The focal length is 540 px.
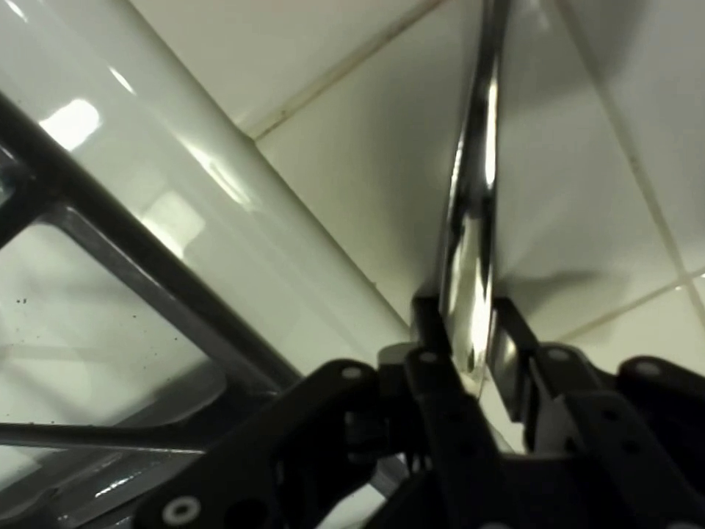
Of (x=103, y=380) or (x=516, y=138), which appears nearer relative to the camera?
(x=516, y=138)

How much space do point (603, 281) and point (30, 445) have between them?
193mm

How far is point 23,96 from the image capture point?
0.468 ft

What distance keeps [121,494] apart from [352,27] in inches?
8.25

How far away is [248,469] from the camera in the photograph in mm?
90

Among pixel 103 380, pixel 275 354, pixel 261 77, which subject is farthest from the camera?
pixel 103 380

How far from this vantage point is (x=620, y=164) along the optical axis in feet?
0.481

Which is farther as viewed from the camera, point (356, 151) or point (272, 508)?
point (356, 151)

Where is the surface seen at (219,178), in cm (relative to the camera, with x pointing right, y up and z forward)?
(-3.7, 2.4, 15.3)

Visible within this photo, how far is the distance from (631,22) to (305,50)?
3.08 inches

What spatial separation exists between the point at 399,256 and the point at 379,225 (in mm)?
12

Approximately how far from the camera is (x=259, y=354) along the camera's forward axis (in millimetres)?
189

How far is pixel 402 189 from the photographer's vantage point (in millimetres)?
151

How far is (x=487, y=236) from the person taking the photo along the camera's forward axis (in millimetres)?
153

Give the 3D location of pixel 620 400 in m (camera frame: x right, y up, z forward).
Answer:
(0.051, -0.026, 0.100)

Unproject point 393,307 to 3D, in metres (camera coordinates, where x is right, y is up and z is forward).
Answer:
(0.013, -0.014, 0.175)

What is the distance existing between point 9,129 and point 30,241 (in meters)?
0.066

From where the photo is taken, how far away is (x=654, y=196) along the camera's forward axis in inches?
5.99

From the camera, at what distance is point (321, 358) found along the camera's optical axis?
0.192m

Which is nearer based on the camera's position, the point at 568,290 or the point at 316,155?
the point at 316,155

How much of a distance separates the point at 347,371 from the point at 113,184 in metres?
0.090

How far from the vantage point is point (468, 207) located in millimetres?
149

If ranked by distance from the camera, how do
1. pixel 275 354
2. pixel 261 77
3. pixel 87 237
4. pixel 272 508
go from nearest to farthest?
pixel 272 508 < pixel 261 77 < pixel 87 237 < pixel 275 354
